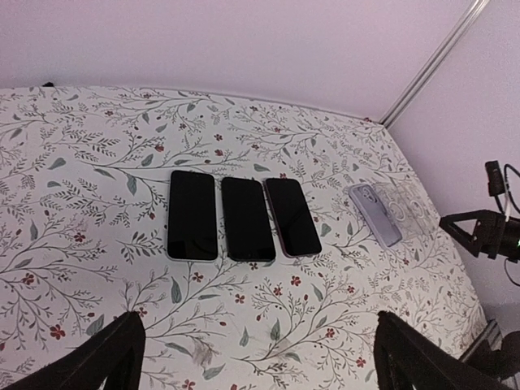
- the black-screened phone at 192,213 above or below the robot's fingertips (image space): Above
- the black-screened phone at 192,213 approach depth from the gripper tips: 274mm
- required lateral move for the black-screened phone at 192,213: Left
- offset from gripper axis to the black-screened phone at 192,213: 95mm to the left, 107mm down
